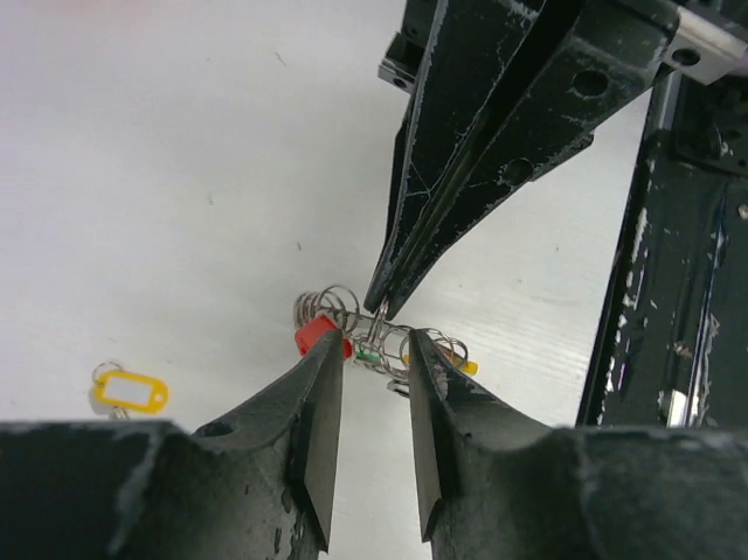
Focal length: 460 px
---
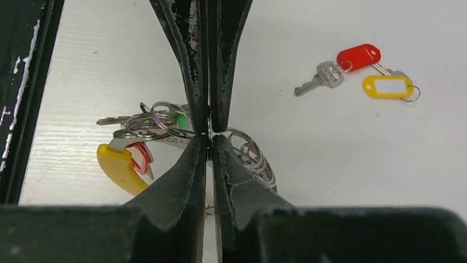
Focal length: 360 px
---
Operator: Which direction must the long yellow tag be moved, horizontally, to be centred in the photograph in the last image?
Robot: left
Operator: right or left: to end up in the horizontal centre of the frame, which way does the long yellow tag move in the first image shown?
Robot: right
